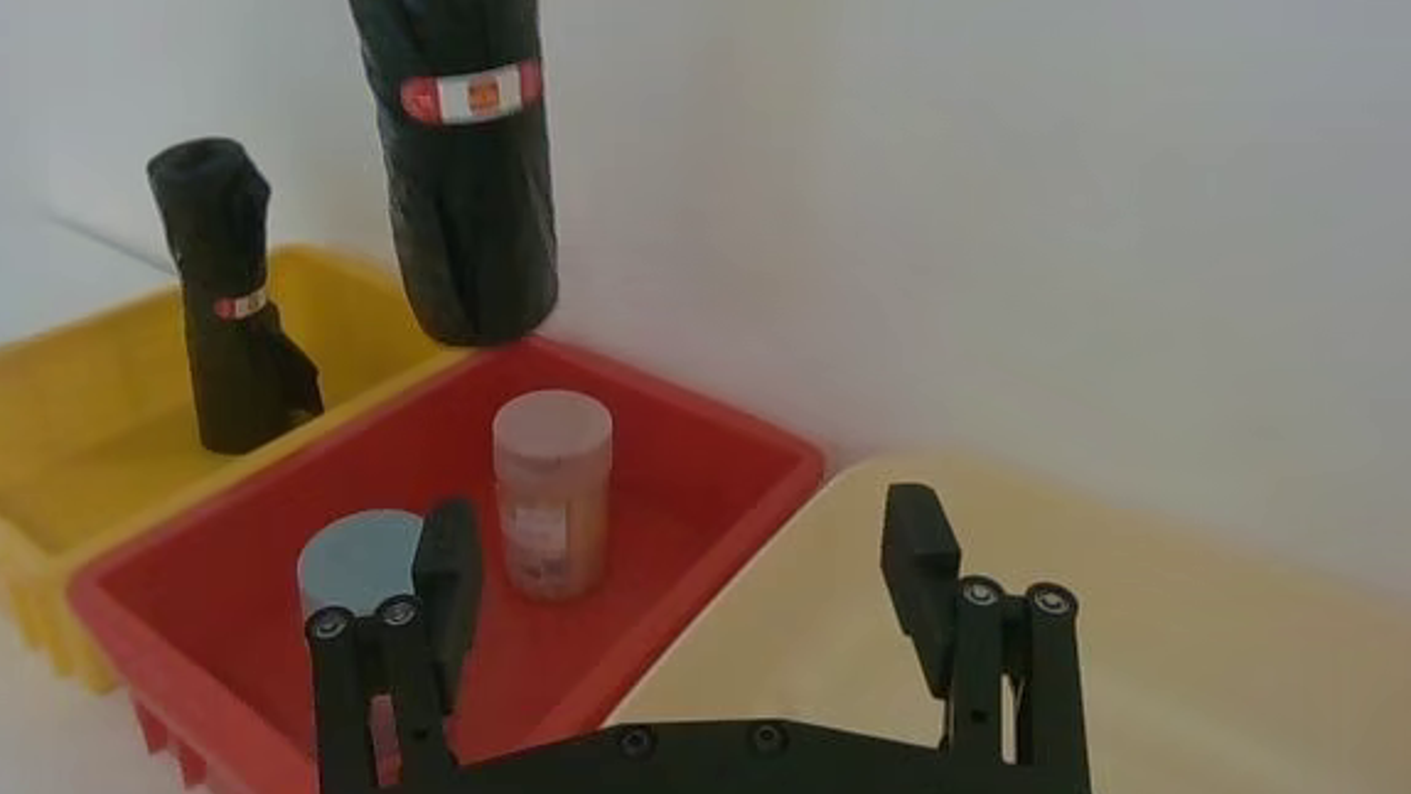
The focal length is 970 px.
Teleop here, how wide is the pink-lidded jar so I can set the jaws (m)?
0.044 meters
The length of the pink-lidded jar is what (m)?
0.088 meters
Tell me the distance from the viewpoint to the pink-lidded jar. (Unit: m)
0.395 meters
